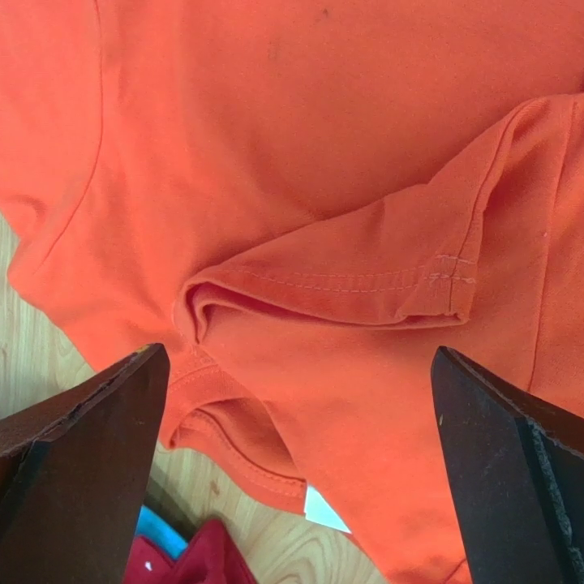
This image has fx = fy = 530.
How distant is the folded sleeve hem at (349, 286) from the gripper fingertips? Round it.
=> 5 centimetres
